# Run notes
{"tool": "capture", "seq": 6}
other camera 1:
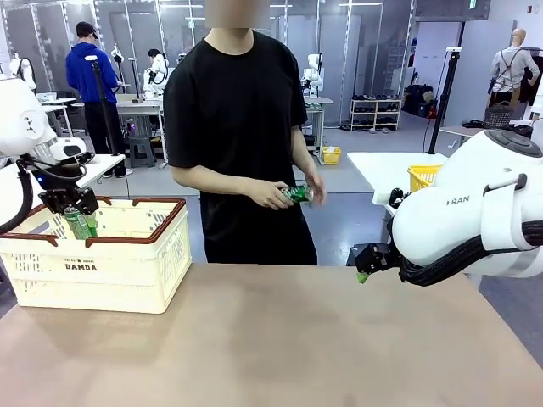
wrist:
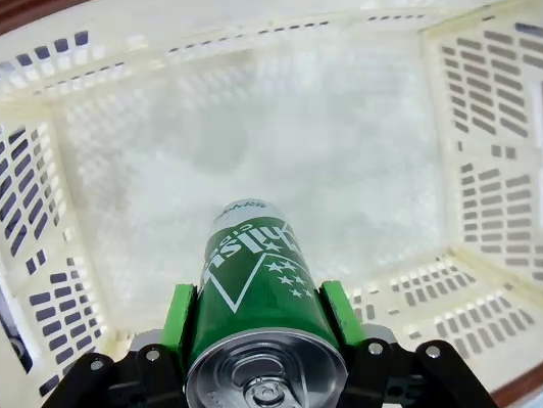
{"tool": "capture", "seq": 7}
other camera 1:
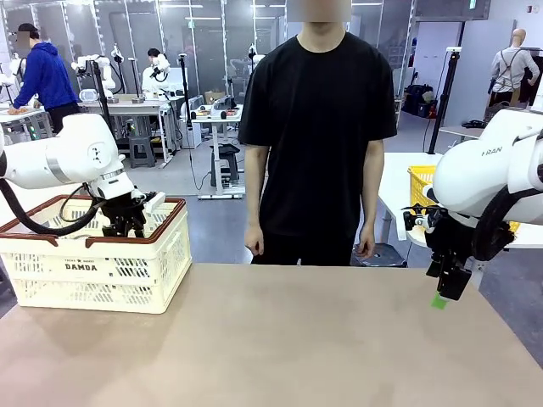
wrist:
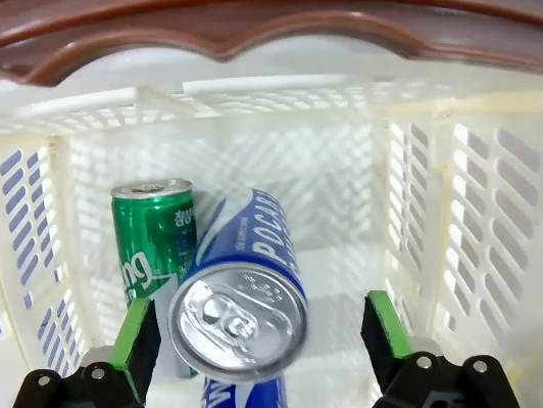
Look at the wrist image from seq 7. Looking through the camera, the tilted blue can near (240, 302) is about 0.127m away.
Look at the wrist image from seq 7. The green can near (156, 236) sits 0.206m from the camera.
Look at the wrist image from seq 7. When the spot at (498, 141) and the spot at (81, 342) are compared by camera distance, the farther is the spot at (81, 342).
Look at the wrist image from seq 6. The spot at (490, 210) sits 0.293m from the camera.
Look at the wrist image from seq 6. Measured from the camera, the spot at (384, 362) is 0.095m away.
